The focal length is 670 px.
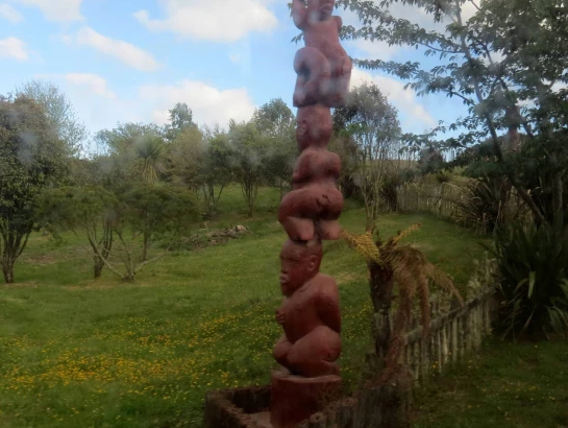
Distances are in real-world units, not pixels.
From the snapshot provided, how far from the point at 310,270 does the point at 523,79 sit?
345cm

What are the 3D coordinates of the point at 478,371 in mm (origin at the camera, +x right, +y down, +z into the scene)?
(1544, 1243, 5315)

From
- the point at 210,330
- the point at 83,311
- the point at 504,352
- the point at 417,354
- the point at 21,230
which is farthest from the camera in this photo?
the point at 21,230

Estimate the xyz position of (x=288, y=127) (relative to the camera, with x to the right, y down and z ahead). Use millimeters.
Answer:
(66, -1383, 10678)

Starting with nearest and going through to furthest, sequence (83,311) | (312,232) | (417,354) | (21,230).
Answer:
(312,232) < (417,354) < (83,311) < (21,230)

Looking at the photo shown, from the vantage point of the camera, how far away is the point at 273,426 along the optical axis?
4.11 m

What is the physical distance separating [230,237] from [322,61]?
10722 mm

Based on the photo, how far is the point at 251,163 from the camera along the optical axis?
1237 centimetres

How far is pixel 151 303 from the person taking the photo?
9439 millimetres

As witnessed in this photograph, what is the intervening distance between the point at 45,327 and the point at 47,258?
6.93 meters

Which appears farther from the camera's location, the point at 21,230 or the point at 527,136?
the point at 21,230

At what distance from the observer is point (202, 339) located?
7134 millimetres

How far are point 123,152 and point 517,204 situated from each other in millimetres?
8574

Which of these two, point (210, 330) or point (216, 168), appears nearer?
point (210, 330)

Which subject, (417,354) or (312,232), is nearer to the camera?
(312,232)

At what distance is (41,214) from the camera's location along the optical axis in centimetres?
1139

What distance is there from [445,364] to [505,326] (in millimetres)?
1255

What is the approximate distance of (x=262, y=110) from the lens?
361 inches

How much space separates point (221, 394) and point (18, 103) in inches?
377

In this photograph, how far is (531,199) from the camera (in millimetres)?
7075

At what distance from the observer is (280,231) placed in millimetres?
14132

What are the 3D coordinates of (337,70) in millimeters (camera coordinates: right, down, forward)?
(327, -884, 4094)

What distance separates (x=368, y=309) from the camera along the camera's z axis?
24.3ft
